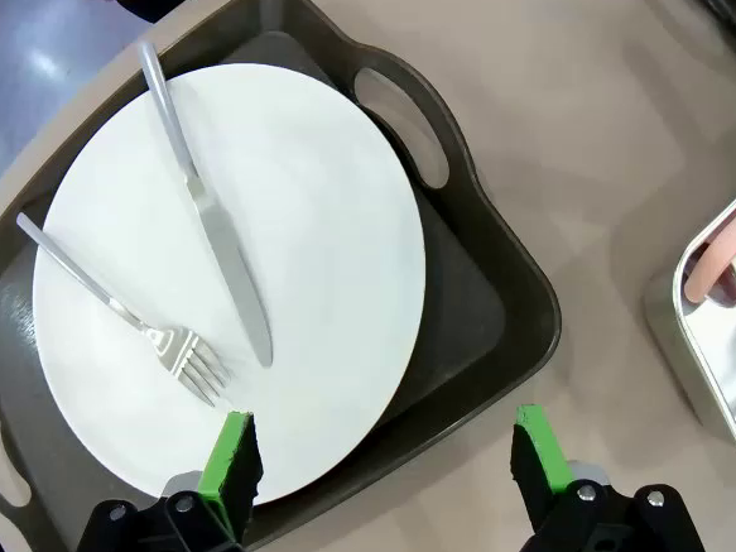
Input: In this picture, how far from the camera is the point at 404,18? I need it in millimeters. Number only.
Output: 269
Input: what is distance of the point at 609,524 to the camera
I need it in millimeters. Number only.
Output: 82
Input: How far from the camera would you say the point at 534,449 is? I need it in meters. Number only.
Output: 0.109
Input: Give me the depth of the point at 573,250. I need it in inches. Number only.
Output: 9.2
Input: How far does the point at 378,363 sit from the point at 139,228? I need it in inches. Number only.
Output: 6.7
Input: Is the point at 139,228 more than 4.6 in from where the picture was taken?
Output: Yes
